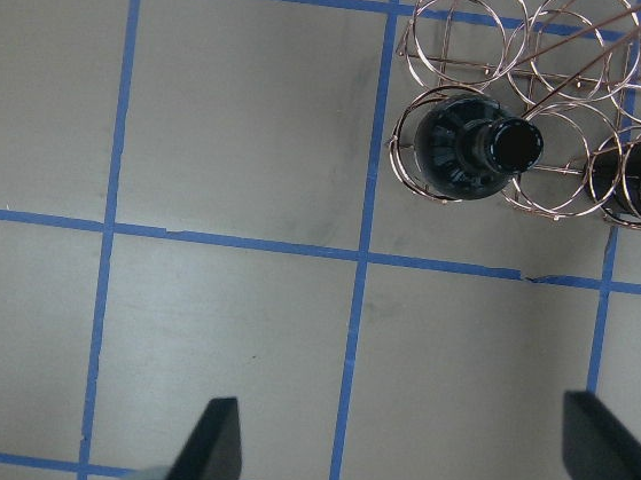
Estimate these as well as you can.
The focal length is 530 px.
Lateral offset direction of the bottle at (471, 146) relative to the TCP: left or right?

right

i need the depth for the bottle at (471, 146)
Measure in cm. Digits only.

30.8

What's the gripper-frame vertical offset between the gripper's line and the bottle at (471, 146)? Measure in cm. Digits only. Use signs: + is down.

-8.2

